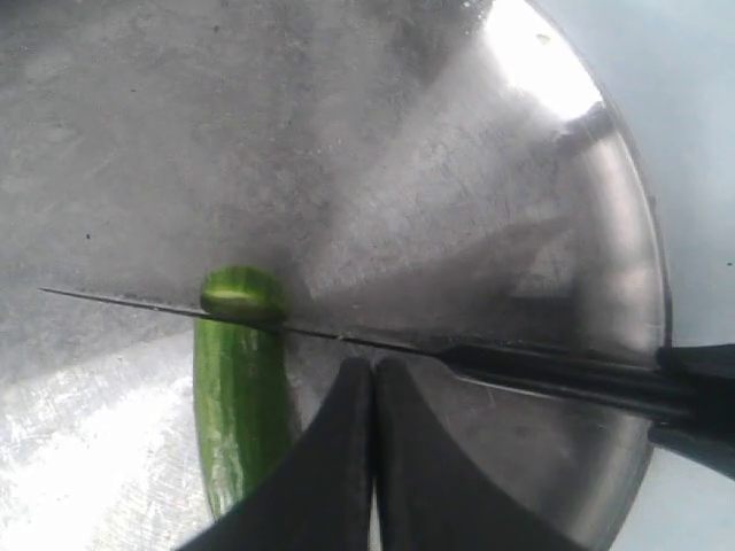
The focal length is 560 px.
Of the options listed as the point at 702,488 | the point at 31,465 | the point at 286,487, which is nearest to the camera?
the point at 286,487

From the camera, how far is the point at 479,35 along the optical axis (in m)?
0.184

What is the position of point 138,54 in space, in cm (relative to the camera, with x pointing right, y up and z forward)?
(-7.1, 6.1, 17.7)

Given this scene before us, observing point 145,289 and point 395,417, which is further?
point 145,289

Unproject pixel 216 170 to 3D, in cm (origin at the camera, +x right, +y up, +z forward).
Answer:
(-4.7, 2.5, 17.9)

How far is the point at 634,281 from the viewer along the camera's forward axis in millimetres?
185

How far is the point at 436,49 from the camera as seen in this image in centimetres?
18.5

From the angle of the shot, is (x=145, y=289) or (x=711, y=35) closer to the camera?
(x=145, y=289)

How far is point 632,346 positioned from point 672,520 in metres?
0.059

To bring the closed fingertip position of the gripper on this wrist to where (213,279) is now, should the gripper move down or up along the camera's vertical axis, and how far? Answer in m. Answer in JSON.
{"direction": "up", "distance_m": 0.023}

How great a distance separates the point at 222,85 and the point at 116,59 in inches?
1.28

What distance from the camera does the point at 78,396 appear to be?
0.546ft

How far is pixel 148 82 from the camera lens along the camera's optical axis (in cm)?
17.8

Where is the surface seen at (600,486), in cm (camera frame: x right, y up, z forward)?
(7.3, -7.3, 17.7)

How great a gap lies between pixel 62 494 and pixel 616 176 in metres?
0.195

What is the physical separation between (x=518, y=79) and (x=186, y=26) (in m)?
0.107

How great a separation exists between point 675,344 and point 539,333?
0.161 ft

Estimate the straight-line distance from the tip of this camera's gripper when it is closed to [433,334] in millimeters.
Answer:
63

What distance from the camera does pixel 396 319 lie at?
0.179m

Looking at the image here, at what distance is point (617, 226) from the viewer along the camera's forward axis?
186 millimetres

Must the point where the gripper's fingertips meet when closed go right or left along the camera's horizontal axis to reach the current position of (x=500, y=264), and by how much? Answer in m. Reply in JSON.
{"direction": "right", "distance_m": 0.042}

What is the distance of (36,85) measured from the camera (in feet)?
0.567

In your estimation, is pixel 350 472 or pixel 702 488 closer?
pixel 350 472

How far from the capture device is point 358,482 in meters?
0.074

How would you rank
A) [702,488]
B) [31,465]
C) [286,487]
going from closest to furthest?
[286,487]
[31,465]
[702,488]

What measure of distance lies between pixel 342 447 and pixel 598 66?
17.1 centimetres

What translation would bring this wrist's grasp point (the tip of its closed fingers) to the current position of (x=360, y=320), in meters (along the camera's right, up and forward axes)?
(-0.004, 0.010, 0.059)
